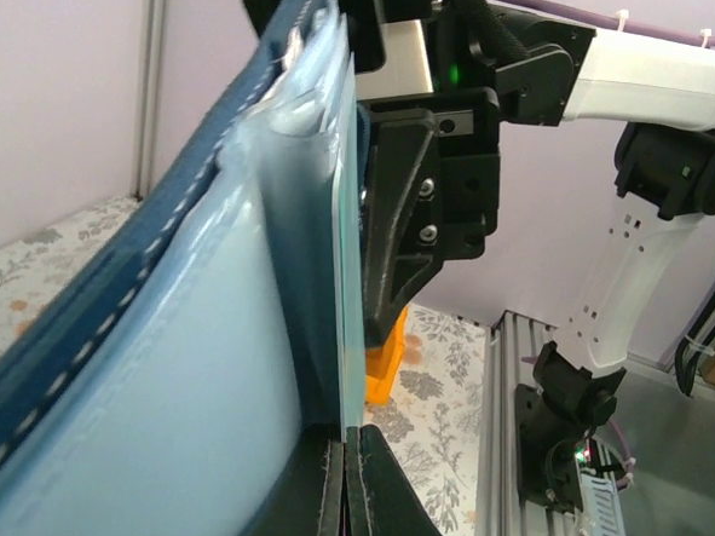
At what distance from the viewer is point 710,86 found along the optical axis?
0.37 m

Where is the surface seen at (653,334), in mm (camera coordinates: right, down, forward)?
(502, 113, 904)

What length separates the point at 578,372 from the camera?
0.57 metres

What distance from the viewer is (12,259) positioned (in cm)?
70.2

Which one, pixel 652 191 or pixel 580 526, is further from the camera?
pixel 580 526

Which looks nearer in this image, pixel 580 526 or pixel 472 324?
pixel 580 526

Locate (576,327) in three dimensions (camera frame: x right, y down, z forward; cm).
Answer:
(23.4, 6.3, 56.9)

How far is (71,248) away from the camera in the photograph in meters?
0.76

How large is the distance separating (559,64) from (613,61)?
0.07 meters

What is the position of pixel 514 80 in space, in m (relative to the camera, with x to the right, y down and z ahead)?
(0.080, -0.096, 0.269)

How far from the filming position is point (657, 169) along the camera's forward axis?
1.492 ft

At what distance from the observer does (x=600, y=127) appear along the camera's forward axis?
79.0 cm

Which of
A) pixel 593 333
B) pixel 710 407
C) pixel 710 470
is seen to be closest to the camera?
pixel 593 333

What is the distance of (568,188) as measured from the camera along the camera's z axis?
2.745 ft

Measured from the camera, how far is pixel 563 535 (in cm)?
55.8

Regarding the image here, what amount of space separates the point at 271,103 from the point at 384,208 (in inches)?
3.76

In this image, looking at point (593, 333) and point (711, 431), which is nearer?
point (593, 333)

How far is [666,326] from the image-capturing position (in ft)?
2.93

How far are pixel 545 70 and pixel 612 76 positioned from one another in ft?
0.26

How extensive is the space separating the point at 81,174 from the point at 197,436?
35.14 inches

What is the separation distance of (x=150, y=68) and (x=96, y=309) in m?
0.96

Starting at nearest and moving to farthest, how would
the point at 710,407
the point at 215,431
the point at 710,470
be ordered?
the point at 215,431 < the point at 710,470 < the point at 710,407

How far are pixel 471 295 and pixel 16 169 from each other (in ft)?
2.44
